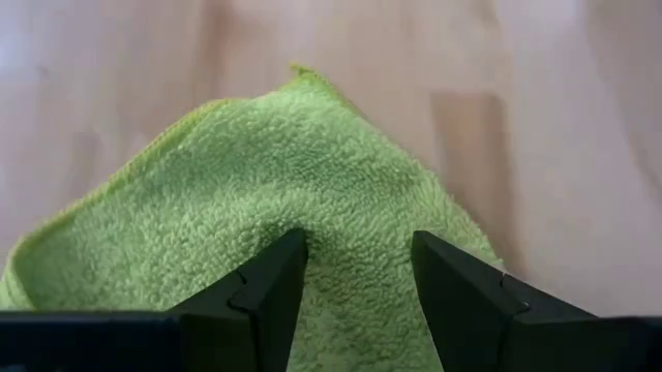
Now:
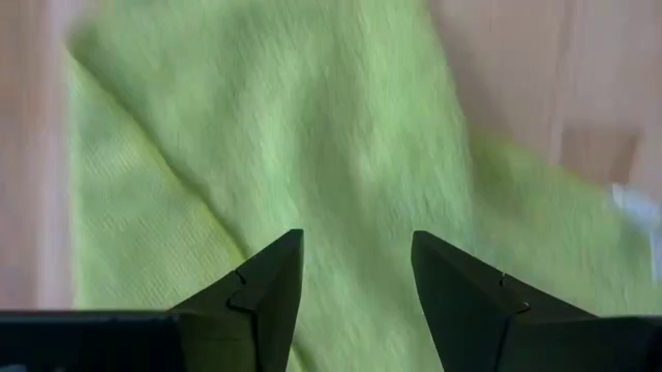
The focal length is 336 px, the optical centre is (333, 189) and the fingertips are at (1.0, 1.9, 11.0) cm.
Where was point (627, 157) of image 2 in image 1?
[496, 115]
